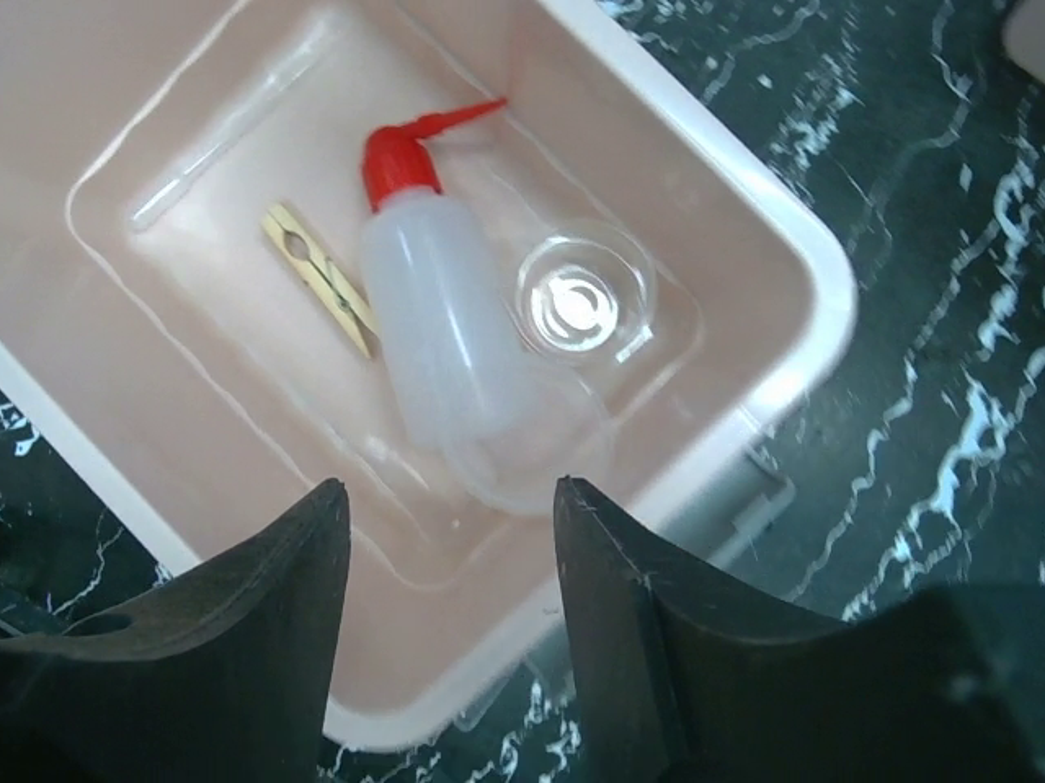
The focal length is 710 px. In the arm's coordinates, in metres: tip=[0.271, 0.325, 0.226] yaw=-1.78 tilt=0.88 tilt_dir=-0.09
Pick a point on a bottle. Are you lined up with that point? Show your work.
Bottle: at (446, 327)
Going straight down, the gripper lands at: (502, 444)
Gap right in the image ≈ -0.024 m
Gap up in the image ≈ 0.049 m
Image right, in the arm's axes = (cos(yaw), sin(yaw)) = (cos(-1.78), sin(-1.78)) = (-0.208, -0.978)
Image up, in the arm's axes = (-sin(yaw), cos(yaw)) = (0.978, -0.208)
Move = gap right × image right + gap up × image up = -0.024 × (-0.208, -0.978) + 0.049 × (0.978, -0.208) = (0.053, 0.013) m
New position = tip + move = (0.271, 0.325) + (0.053, 0.013) = (0.324, 0.338) m
Distance to move = √(0.053² + 0.013²) = 0.055 m
Lined up (within 0.02 m)? 0.055 ≥ 0.02, so no
